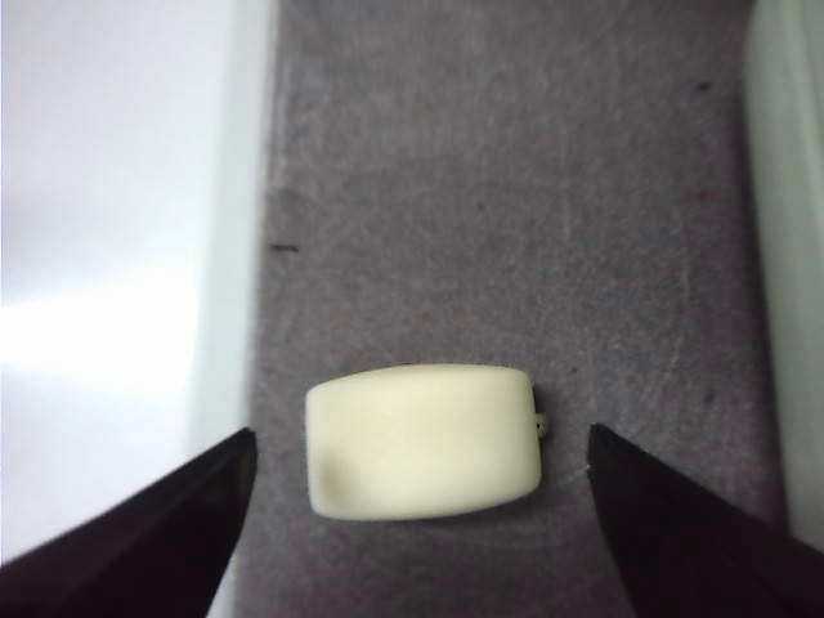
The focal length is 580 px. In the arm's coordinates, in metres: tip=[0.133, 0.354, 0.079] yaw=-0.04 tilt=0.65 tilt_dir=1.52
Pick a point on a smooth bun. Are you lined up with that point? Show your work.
Smooth bun: at (422, 439)
Spot straight below the gripper: (425, 448)
Gap right in the image: about 0.000 m
Gap up in the image: about 0.002 m
Image right, in the arm's axes = (cos(yaw), sin(yaw)) = (cos(-0.04), sin(-0.04)) = (0.999, -0.040)
Image up, in the arm's axes = (-sin(yaw), cos(yaw)) = (0.040, 0.999)
Move = gap right * image right + gap up * image up = 0.000 * (0.999, -0.040) + 0.002 * (0.040, 0.999) = (0.000, 0.002) m
New position = tip + move = (0.133, 0.354) + (0.000, 0.002) = (0.133, 0.356) m
Distance to move = sqrt(0.000^2 + 0.002^2) = 0.002 m
Lined up (within 0.02 m)? 0.002 < 0.02, so yes
